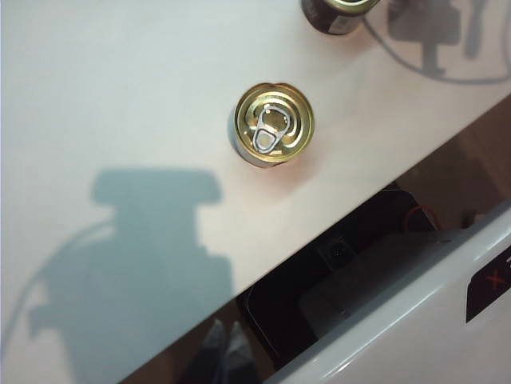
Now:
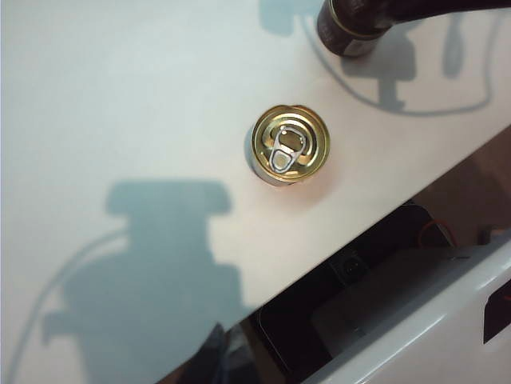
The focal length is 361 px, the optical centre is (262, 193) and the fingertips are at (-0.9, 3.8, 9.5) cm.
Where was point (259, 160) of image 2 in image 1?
[242, 140]
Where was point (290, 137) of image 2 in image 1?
[274, 116]
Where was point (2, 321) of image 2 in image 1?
out of view
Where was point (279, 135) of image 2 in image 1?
[263, 114]
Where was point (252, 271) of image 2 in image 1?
[238, 256]
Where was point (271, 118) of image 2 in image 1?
[255, 96]
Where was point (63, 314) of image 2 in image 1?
[46, 308]
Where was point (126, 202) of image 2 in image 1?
[112, 192]
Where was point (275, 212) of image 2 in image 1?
[260, 194]
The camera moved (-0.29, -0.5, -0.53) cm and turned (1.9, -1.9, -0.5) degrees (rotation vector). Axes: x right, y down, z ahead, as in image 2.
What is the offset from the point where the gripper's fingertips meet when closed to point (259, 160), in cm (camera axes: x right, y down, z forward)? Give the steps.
Match in image 1: (242, 140)
Lens distortion: small
Without the rotation = (242, 140) rotated by (-1.9, 1.9, 0.5) degrees = (254, 152)
Parallax in y = 152 - 160 = -8 px, too small to triangulate
Depth ≈ 24.4 cm
Right of the camera = (x - centre x) * depth / focal length = (259 - 262) * 24.4 / 361 = -0.2 cm
Down from the camera = (y - centre y) * depth / focal length = (160 - 193) * 24.4 / 361 = -2.2 cm
From the fingertips = (right, down, depth) - fingertips = (-0.2, -2.2, 24.4) - (-0.9, 3.8, 9.5) = (0.7, -6.0, 14.9) cm
Between the fingers? no
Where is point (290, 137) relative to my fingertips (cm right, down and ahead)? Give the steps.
Match in image 1: (274, 116)
Lens distortion: small
Without the rotation = (274, 116) rotated by (-1.9, 1.9, 0.5) degrees = (287, 128)
Parallax in y = 128 - 137 = -9 px, too small to triangulate
Depth ≈ 24.9 cm
Right of the camera = (x - centre x) * depth / focal length = (290 - 262) * 24.9 / 361 = 1.9 cm
Down from the camera = (y - centre y) * depth / focal length = (137 - 193) * 24.9 / 361 = -3.9 cm
From the fingertips = (right, down, depth) - fingertips = (1.9, -3.9, 24.9) - (-0.9, 3.8, 9.5) = (2.8, -7.7, 15.4) cm
Between the fingers? no
